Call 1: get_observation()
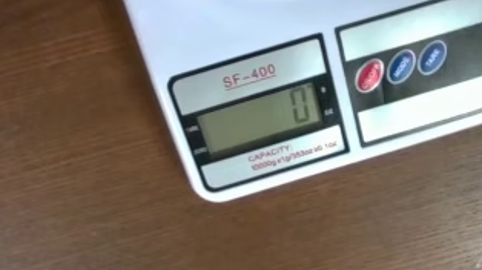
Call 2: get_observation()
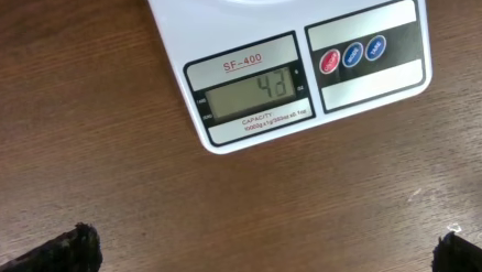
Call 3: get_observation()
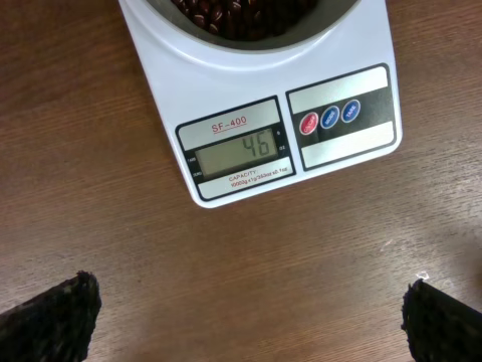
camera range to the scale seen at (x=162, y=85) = 7.9 in
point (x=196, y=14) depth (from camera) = 6.7 in
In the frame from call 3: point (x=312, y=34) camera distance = 5.7 in
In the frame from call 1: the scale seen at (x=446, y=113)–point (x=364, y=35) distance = 2.1 in
